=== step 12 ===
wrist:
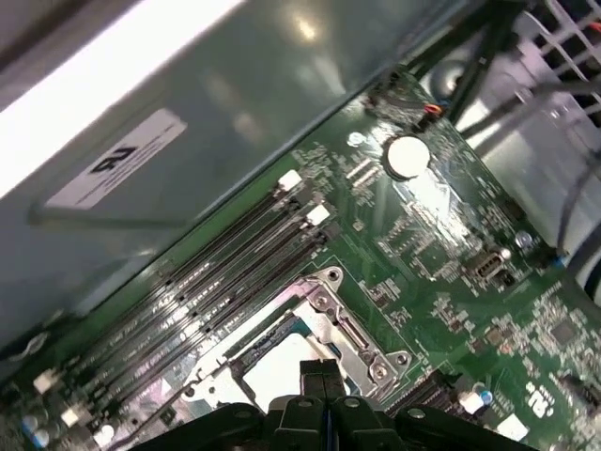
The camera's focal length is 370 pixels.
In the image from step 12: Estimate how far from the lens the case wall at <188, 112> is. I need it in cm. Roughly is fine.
8 cm
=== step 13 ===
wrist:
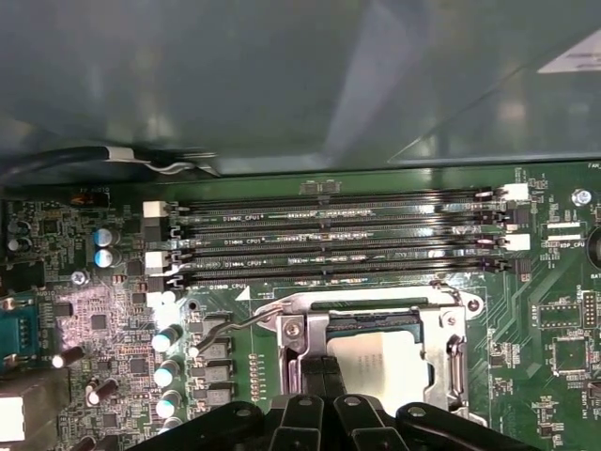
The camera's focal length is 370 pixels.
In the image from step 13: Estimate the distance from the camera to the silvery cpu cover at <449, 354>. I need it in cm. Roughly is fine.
16 cm
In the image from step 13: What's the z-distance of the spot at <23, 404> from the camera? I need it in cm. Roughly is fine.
14 cm
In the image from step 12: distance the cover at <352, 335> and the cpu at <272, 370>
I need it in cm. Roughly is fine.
4 cm
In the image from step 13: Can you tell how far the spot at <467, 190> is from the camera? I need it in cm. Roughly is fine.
16 cm
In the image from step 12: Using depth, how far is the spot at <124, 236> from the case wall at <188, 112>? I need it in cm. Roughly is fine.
7 cm
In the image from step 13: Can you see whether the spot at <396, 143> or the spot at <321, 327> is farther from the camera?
the spot at <321, 327>
